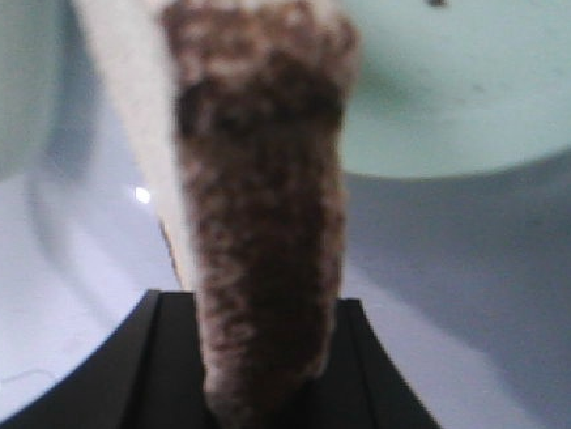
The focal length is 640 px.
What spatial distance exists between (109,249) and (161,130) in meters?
0.135

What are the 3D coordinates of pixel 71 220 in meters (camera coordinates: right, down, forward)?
(-0.101, 0.003, 0.297)

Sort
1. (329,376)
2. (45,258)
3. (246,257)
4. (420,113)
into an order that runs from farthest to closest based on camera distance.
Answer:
(45,258) → (420,113) → (329,376) → (246,257)

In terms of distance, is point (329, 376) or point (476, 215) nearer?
point (329, 376)

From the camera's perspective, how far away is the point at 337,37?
0.060 m

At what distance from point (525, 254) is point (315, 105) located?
0.322 feet

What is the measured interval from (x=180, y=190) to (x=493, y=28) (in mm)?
90

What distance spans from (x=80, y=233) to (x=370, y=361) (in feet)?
0.745

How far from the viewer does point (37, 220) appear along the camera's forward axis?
326 millimetres

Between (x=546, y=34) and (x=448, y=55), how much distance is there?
2.1 cm

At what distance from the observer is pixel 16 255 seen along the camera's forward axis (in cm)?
35.4

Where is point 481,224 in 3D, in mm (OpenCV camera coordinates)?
(45, 2, 149)

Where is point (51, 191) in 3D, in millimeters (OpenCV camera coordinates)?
(-113, -11, 305)

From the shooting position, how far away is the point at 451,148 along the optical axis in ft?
0.450

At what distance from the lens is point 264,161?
62mm

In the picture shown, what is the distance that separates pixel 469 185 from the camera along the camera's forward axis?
148 millimetres

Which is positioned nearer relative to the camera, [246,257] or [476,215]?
[246,257]

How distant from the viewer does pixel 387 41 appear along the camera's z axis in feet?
0.487

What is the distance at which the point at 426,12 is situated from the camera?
0.459ft

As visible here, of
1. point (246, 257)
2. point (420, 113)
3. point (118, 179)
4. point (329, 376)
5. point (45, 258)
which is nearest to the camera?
point (246, 257)

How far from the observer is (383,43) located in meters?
0.150

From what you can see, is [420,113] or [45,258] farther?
[45,258]

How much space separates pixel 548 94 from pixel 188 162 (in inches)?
3.36
